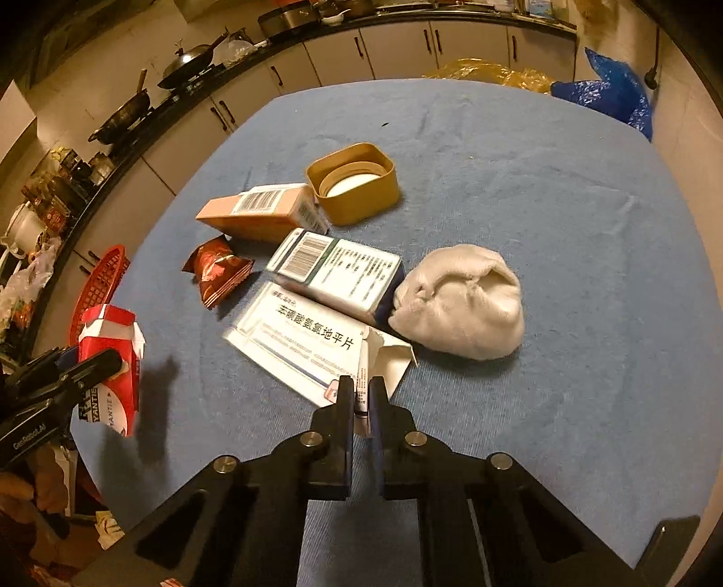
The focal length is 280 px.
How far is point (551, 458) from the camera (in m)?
0.103
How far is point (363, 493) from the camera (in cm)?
12.3
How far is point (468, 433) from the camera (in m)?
0.124
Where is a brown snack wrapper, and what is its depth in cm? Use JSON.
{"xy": [217, 271], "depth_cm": 19.0}
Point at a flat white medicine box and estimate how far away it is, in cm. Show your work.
Position in the image: (307, 339)
Endpoints: (292, 389), (343, 315)
Size in the image = sqrt((343 - 292)^2 + (389 - 315)^2) = 90 px
Actual size: about 5.1 cm
Distance from the camera = focal length * actual size / size in the image = 280 * 5.1 / 90 = 15.9 cm
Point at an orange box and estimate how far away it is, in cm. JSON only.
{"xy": [258, 212], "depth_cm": 17.1}
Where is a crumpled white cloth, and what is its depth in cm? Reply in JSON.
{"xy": [461, 303], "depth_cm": 10.8}
